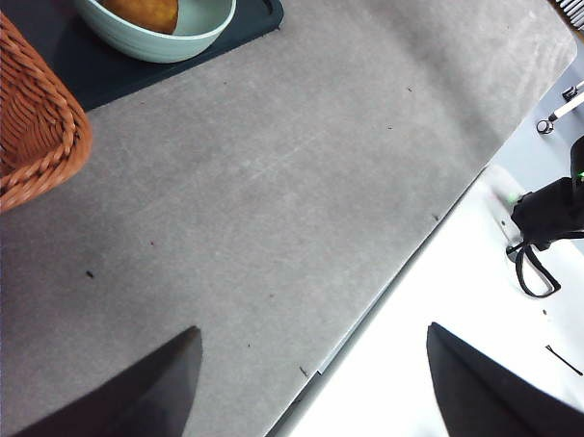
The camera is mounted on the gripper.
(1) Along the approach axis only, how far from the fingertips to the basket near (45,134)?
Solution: 5.7 inches in the pointing direction.
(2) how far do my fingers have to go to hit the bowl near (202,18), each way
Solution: 3.7 inches to the left, 4.3 inches up and 11.6 inches forward in the hand's frame.
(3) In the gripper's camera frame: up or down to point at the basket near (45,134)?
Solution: Camera frame says up.
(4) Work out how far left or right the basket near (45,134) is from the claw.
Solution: 6.0 inches to the left to line up with the basket near (45,134).
